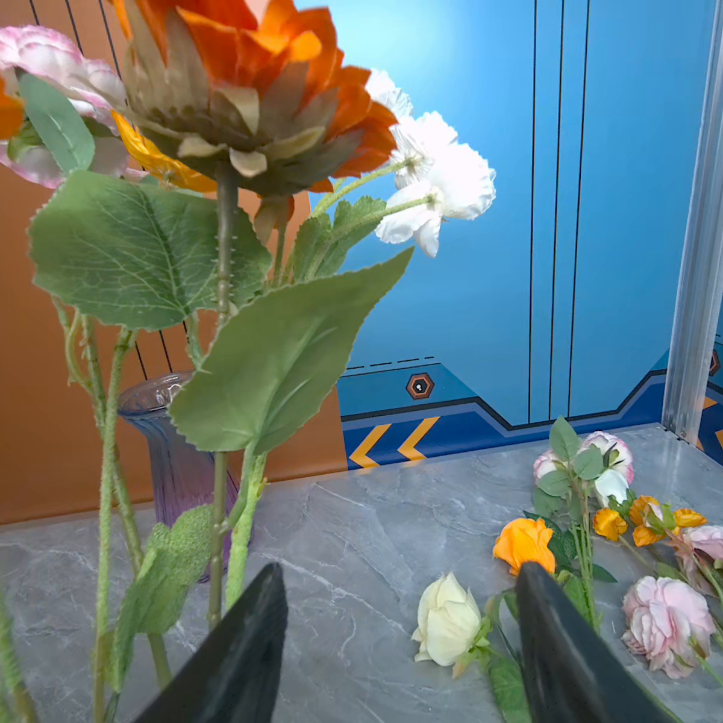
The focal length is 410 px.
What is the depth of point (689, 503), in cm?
52.7
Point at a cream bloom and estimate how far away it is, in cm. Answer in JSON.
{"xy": [448, 611], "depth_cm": 37.4}
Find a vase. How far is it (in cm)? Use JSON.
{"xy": [171, 458], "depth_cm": 44.8}
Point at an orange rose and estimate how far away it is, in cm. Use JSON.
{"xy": [525, 538], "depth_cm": 44.0}
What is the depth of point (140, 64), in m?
0.110
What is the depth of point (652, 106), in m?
0.576
